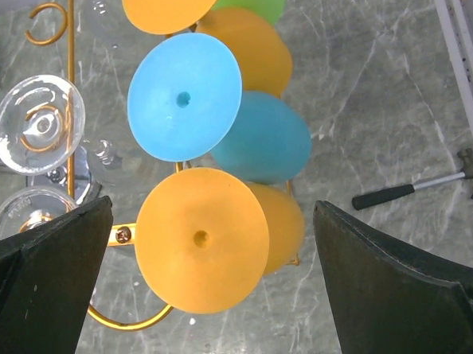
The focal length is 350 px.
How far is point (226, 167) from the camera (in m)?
0.272
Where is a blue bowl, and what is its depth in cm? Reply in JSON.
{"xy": [185, 87], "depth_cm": 20.1}
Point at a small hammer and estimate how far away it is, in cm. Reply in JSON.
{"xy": [385, 195], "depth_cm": 47.5}
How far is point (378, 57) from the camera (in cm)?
51.5
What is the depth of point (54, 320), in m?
0.100
